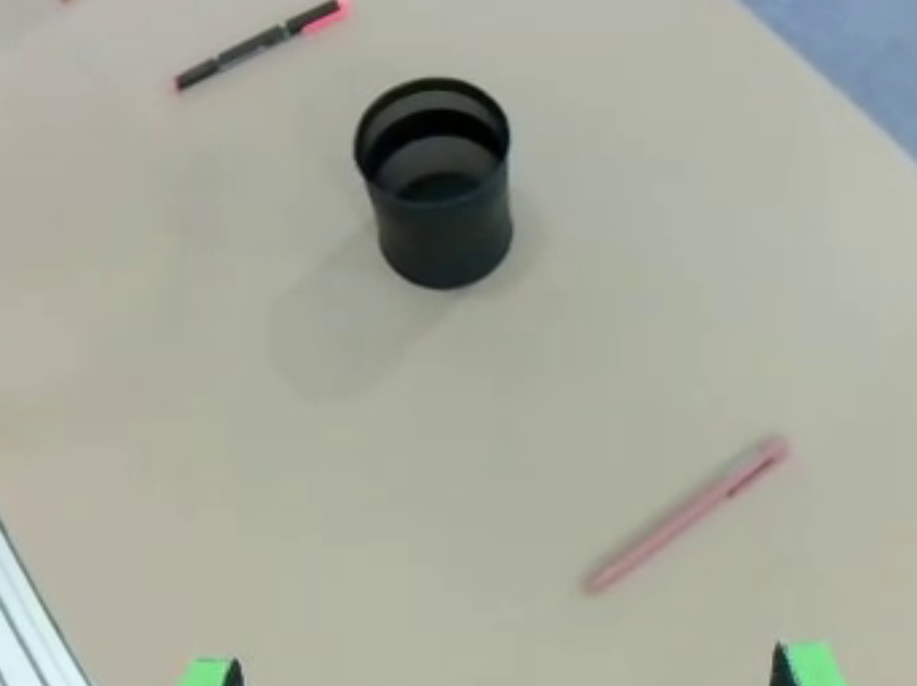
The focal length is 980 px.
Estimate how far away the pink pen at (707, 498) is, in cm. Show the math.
Physical size ≈ 14.1 cm
Edge pixels: (584, 589), (785, 441)
Size in pixels = √((785 - 584)² + (589 - 441)²) = 250 px
Distance = focal length · physical size / size in pixels = 980 · 14.1 / 250 = 55.3 cm
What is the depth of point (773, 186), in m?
0.596
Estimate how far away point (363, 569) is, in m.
0.525
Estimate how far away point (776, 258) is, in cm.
57.9
